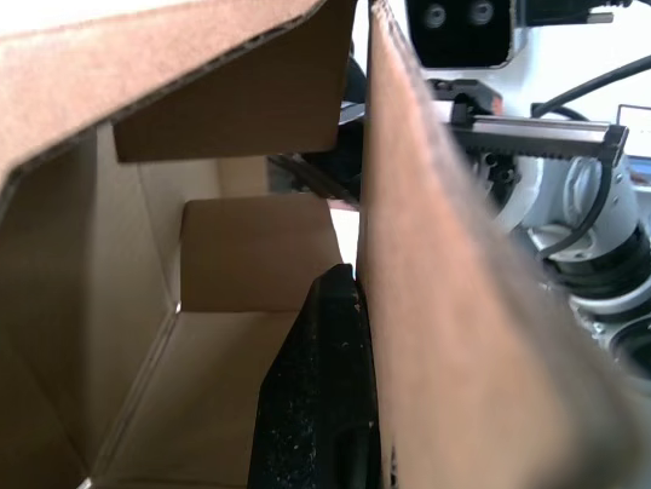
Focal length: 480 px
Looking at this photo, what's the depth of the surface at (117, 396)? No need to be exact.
approximately 6 in
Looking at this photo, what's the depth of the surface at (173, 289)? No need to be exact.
approximately 8 in
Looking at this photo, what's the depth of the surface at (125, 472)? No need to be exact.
approximately 5 in
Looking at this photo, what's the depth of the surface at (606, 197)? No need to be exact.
approximately 10 in
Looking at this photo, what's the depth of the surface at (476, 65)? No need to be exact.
approximately 6 in
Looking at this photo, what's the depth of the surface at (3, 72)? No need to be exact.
approximately 2 in
